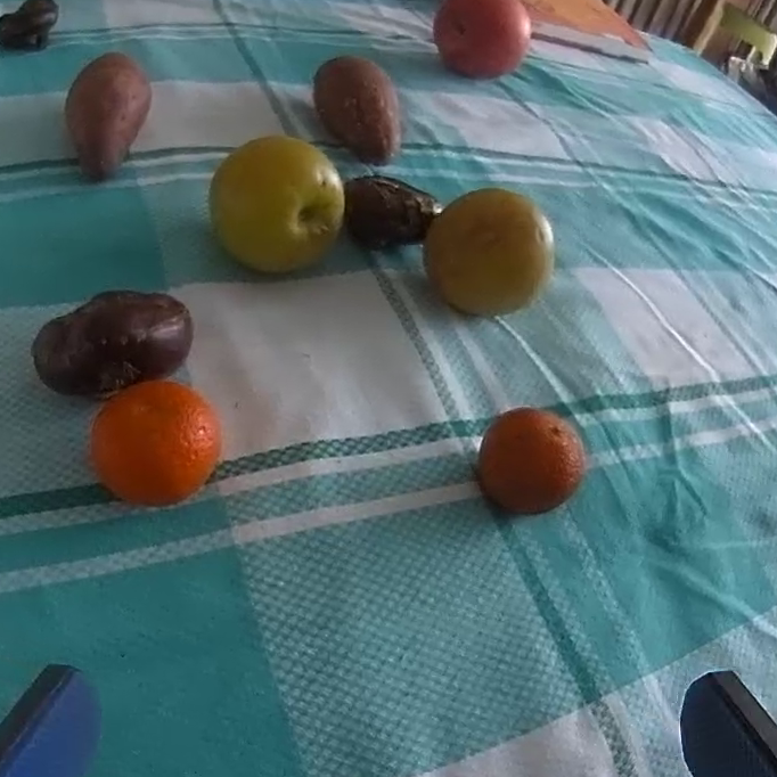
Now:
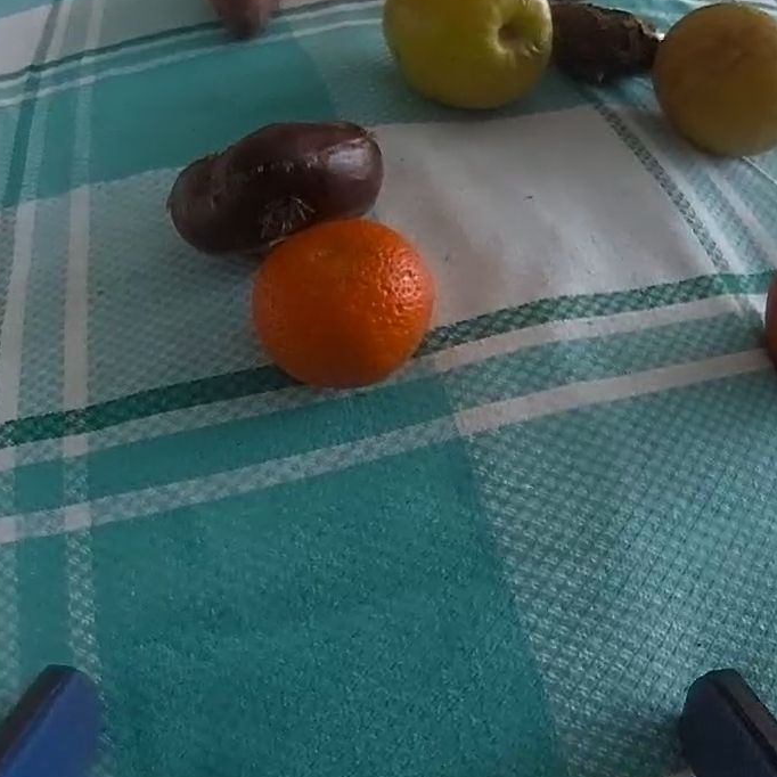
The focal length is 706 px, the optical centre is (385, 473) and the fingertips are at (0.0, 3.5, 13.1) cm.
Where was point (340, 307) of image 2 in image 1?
[153, 451]
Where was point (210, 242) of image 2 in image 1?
[61, 386]
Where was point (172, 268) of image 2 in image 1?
[28, 397]
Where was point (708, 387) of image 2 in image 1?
[425, 512]
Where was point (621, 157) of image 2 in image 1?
[385, 320]
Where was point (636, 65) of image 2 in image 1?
[412, 236]
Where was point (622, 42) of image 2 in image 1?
[402, 218]
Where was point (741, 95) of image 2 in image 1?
[491, 270]
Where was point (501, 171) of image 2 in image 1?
[287, 331]
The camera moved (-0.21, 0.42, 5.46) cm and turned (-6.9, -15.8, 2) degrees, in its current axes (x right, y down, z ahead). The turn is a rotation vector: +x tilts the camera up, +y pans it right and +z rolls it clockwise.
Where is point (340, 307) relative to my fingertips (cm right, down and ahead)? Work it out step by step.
In image 1: (153, 451)
Lens distortion: small
With the camera's turn undone = (153, 451) rotated by (6.9, 15.8, -2) degrees = (352, 372)
Parallax in y = 372 − 307 = 65 px
Pixels from centre = 372 − 473 = -101 px
Depth = (focal length × move down − pixels from centre × move ahead) ÷ parallax = (706 × 0.42 − (-101) × 5.46) ÷ 65 = (296.52 − (-551.46)) ÷ 65 = 847.98 ÷ 65 = 13.0 cm
Right of the camera = (x − centre x) × depth ÷ focal length = (340 − 385) × 13.0 ÷ 706 = -0.8 cm
Down from the camera = (y − centre y) × depth ÷ focal length = (307 − 473) × 13.0 ÷ 706 = -3.1 cm
From the fingertips = (right, down, depth) − fingertips = (-0.8, -3.1, 13.0) − (0.0, 3.5, 13.1) = (-0.8, -6.6, -0.1) cm
Would the fingertips close on that exact spot? no
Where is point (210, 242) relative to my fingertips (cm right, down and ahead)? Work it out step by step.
In image 1: (61, 386)
Lens distortion: too large to triangulate
Depth by eye ≈ 13.8 cm
Right of the camera ≈ -3.7 cm
Down from the camera ≈ -4.8 cm
From the fingertips = (right, down, depth) − fingertips = (-3.7, -4.8, 13.8) − (0.0, 3.5, 13.1) = (-3.7, -8.3, 0.7) cm
Would the fingertips close on that exact spot? no
